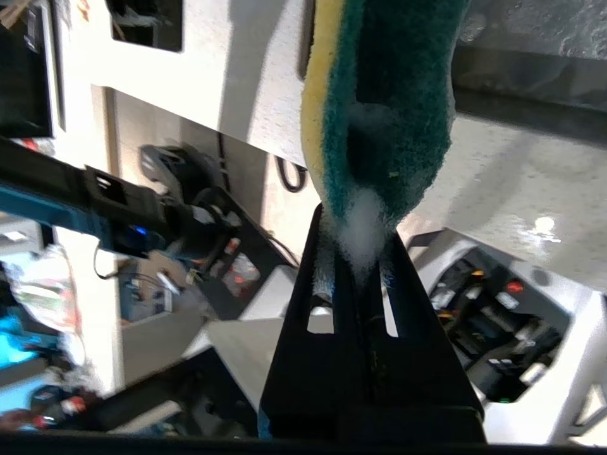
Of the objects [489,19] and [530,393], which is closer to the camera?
[489,19]

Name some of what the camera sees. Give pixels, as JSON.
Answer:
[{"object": "sponge", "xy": [386, 107]}]

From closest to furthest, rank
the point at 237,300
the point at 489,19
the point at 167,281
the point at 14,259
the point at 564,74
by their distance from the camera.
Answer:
the point at 564,74 → the point at 489,19 → the point at 237,300 → the point at 14,259 → the point at 167,281

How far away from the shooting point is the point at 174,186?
205.3 centimetres

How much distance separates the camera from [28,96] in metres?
1.15

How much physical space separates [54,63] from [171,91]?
0.67 metres

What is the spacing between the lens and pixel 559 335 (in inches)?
36.99

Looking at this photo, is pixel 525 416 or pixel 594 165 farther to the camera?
pixel 525 416

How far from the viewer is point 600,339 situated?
2.718 feet

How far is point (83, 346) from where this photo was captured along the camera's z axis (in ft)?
5.14

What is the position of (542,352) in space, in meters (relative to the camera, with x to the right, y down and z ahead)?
(0.578, 0.301, 0.963)

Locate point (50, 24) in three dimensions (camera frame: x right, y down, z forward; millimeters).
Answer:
(-676, -543, 1099)

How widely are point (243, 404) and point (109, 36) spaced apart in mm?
887

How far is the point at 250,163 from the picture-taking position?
6.638 feet

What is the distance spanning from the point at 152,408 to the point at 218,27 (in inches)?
20.24

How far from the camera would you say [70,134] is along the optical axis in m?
1.21

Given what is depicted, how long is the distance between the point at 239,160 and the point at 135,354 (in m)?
1.02

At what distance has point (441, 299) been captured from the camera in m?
1.08
